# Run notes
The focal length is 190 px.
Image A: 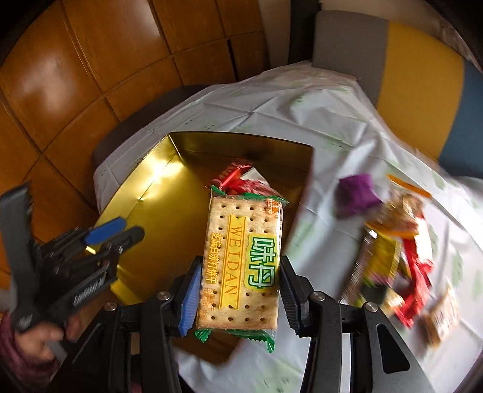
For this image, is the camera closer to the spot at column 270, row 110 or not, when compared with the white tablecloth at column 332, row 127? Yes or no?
no

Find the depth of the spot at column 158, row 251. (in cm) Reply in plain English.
Approximately 24.2 cm.

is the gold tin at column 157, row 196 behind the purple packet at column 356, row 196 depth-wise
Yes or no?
yes

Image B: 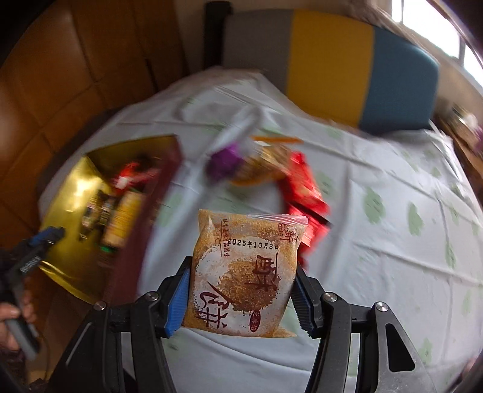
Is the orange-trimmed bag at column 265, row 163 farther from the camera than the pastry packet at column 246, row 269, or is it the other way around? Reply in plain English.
That's the orange-trimmed bag.

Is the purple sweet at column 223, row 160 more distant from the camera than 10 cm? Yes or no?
yes

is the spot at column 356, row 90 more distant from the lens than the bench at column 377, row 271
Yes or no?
yes

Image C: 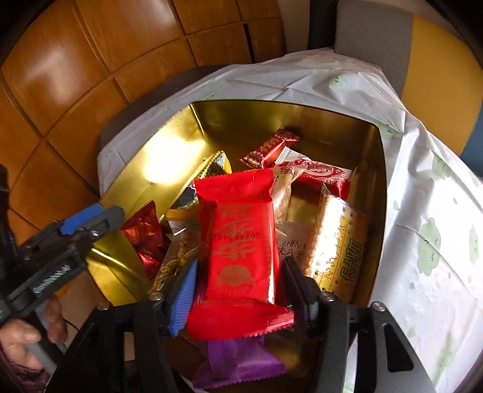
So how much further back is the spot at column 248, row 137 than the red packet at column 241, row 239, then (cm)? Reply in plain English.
Around 14.5 cm deeper.

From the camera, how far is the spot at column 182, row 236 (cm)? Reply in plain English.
15.0 cm, roughly.

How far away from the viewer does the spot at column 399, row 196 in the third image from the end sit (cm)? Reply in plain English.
Roughly 17.6 cm.

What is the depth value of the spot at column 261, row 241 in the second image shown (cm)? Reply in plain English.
Maybe 9.8 cm.

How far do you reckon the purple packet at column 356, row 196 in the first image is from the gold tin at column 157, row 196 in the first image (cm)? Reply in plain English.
Approximately 31.0 cm.

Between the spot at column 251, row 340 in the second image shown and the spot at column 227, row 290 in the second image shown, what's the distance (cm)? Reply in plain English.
Looks like 11.1 cm.

